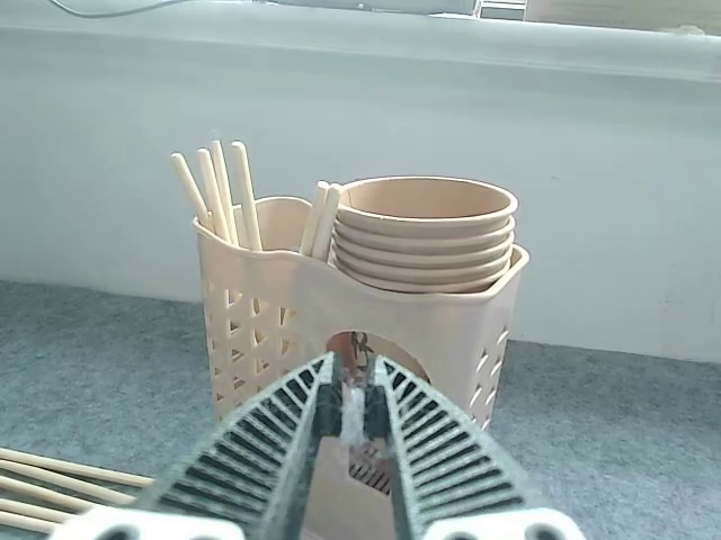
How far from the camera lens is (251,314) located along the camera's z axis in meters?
0.233

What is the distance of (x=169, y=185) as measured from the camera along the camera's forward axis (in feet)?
1.587

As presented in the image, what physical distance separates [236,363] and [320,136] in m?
0.257

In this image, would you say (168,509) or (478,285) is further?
(478,285)

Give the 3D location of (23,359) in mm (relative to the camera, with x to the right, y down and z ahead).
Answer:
(-278, 71, 404)

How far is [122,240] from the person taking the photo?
51.2 cm

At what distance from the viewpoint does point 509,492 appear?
0.087m

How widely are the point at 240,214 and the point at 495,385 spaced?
0.503 ft

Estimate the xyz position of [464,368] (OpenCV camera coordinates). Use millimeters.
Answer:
(35, 37, 192)

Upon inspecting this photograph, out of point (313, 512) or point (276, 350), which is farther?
point (313, 512)

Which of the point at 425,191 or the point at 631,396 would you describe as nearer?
the point at 425,191

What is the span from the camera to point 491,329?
0.198 meters

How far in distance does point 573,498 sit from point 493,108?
294mm

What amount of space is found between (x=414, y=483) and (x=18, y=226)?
576mm

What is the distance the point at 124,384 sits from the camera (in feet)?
1.254

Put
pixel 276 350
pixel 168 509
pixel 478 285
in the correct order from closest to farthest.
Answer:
1. pixel 168 509
2. pixel 478 285
3. pixel 276 350

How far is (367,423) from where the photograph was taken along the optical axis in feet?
0.403

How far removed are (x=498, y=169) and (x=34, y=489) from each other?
0.393m

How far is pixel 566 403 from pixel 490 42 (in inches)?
11.10

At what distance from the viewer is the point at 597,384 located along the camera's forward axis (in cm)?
42.4

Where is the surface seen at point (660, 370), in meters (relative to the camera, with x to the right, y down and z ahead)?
(0.255, 0.089, 0.452)

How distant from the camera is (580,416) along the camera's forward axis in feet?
1.251

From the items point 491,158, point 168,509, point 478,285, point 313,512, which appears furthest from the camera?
point 491,158
